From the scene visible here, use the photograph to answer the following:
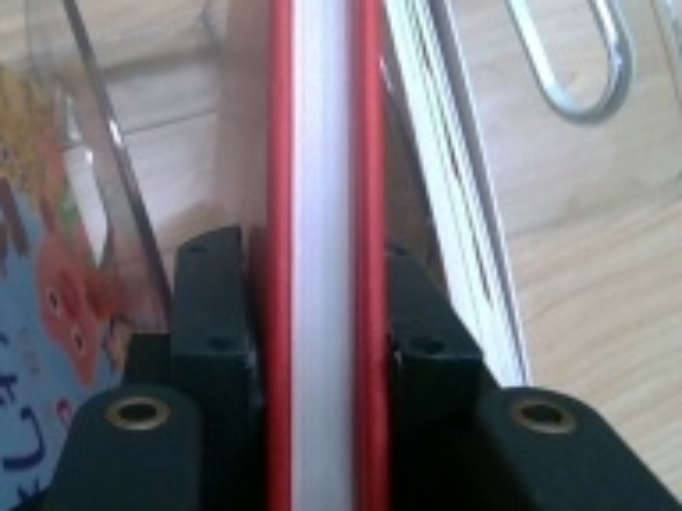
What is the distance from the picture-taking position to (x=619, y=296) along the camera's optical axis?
0.401 meters

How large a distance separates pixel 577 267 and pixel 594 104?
0.141 metres

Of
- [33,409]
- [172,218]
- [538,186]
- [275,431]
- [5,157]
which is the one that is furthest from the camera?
[538,186]

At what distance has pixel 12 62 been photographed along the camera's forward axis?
31.4cm

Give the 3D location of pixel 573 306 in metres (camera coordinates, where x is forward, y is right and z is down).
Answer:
(0.391, 0.109, 0.025)

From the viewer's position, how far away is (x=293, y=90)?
0.292ft

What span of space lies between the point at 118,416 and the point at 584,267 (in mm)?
352

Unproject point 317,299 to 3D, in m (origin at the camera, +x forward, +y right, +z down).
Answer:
(0.084, -0.003, 0.005)

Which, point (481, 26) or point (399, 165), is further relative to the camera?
point (481, 26)

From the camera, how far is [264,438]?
0.081 metres

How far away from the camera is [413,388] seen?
0.270ft

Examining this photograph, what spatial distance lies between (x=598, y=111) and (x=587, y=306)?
0.487 feet

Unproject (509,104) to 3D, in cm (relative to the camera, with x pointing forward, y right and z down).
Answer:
(39.8, 8.0, -7.3)

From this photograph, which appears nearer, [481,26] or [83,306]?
[83,306]

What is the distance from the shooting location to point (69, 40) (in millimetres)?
206

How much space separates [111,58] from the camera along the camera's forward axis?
13.03 inches

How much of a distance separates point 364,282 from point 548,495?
0.098ft

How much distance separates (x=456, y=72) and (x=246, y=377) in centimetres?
17.4

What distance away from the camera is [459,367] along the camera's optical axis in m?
0.082

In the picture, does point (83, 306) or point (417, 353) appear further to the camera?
point (83, 306)

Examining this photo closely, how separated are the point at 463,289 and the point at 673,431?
0.227m

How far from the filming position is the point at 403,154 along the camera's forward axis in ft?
0.774

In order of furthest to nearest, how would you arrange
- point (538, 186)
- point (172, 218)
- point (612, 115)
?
point (538, 186), point (172, 218), point (612, 115)
